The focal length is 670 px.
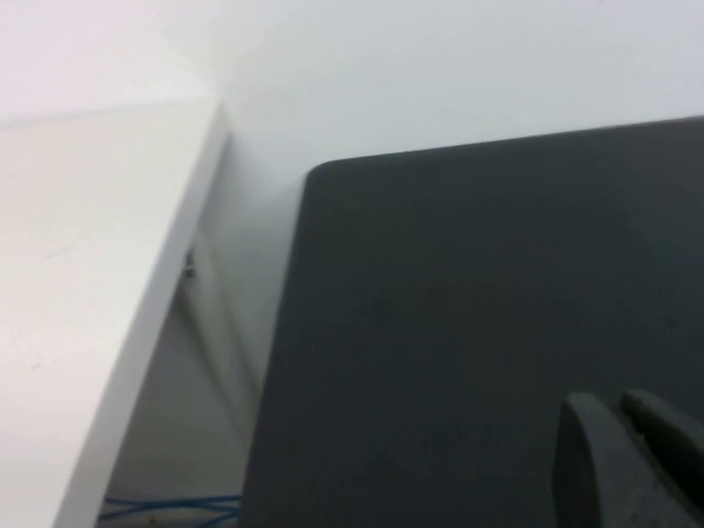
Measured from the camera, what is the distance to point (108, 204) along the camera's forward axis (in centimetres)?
55.9

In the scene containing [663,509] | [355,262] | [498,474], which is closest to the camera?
[663,509]

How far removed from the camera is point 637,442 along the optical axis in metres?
0.094

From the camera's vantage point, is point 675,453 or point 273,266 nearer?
point 675,453

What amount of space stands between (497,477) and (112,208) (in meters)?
0.369

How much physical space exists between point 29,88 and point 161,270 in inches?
10.58

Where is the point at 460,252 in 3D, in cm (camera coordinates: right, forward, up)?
(8.8, 55.4, 1.6)

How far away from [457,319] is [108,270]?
25.7 cm

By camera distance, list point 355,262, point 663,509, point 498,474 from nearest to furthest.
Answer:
point 663,509 → point 498,474 → point 355,262

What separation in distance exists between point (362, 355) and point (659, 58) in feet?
1.315

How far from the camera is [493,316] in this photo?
486mm

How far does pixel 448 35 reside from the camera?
0.600 metres

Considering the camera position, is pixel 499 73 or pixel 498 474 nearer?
pixel 498 474

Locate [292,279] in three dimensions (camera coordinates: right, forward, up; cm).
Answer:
(-5.2, 55.3, -0.7)

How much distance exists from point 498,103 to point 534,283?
0.212 metres

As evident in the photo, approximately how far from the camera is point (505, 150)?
67.9cm

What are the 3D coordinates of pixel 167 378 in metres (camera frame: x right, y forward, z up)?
(-0.215, 0.773, -0.124)

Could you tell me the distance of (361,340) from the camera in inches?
19.05

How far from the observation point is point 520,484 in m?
0.371

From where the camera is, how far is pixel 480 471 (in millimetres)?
381

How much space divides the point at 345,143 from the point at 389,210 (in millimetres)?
88

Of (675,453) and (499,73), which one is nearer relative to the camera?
(675,453)

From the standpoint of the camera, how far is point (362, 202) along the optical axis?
636mm
